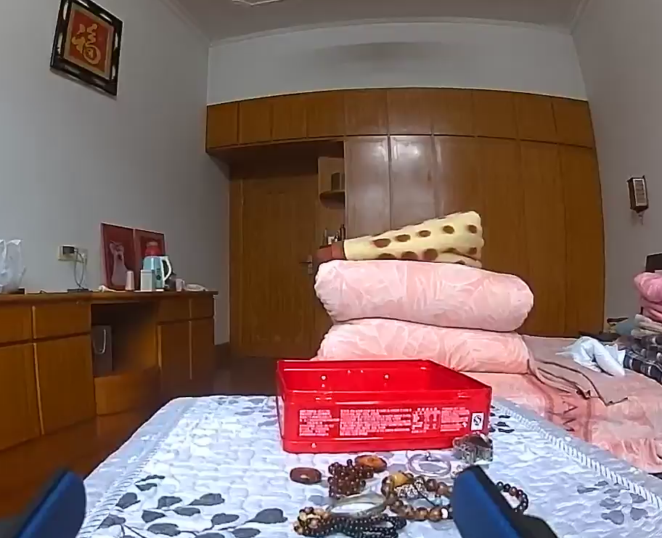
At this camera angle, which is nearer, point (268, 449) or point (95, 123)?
point (268, 449)

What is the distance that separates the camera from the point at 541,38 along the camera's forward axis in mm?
3695

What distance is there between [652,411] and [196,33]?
15.230ft

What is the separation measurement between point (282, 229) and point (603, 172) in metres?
3.188

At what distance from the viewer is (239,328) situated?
4.554 metres

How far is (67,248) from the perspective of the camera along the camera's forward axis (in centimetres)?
231.5

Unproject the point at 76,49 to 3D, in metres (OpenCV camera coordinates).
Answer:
(-1.557, -1.525, 2.322)

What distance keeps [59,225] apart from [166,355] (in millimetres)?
1040

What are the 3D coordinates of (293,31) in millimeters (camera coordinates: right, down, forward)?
(-300, -2484, 4169)

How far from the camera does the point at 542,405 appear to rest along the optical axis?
994mm

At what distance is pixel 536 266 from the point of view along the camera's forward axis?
357.5cm

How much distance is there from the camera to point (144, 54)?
3.124m

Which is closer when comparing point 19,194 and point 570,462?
point 570,462

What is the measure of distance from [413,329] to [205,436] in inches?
35.01

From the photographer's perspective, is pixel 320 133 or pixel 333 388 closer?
pixel 333 388

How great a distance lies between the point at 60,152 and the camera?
226.5cm

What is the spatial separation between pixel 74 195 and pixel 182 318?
1.075 meters

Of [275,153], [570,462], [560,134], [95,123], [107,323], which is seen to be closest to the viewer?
[570,462]

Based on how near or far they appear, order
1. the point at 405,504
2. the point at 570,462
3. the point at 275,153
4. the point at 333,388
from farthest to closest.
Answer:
the point at 275,153 → the point at 333,388 → the point at 570,462 → the point at 405,504

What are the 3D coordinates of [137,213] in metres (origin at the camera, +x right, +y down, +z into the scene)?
(-1.405, -0.452, 3.079)

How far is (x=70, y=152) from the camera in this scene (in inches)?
92.60

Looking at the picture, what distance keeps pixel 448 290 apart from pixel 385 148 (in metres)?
2.865

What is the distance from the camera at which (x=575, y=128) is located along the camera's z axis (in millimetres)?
3573
